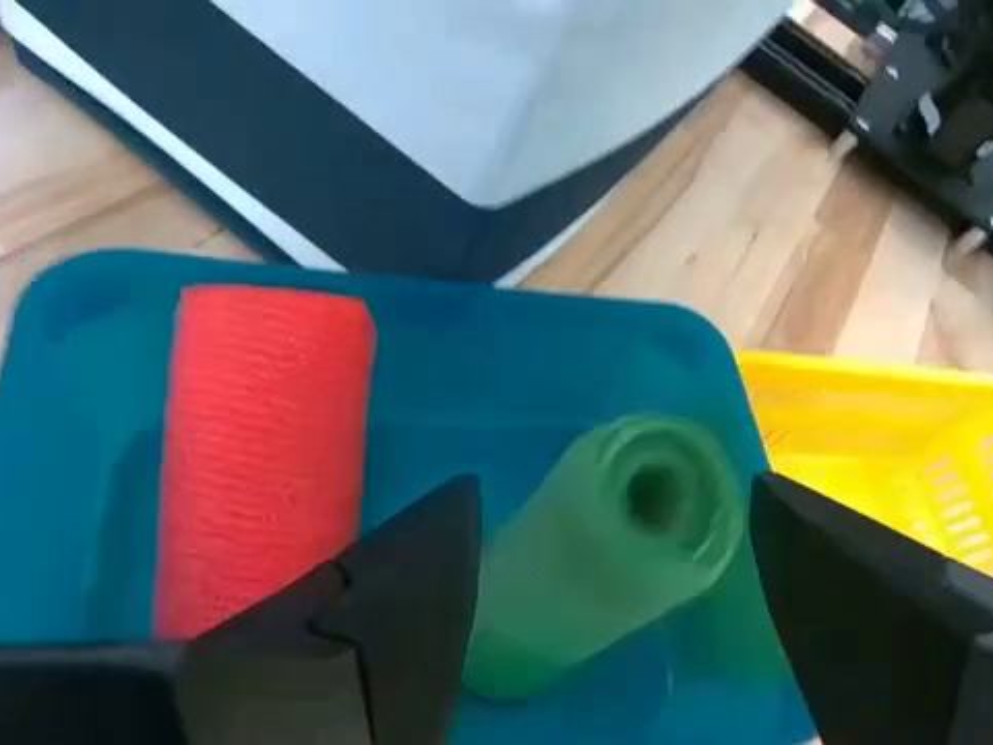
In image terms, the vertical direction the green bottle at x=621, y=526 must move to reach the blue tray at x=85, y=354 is up.
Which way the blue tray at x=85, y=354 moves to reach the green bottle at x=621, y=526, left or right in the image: right.
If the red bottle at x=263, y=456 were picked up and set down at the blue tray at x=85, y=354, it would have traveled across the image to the left.
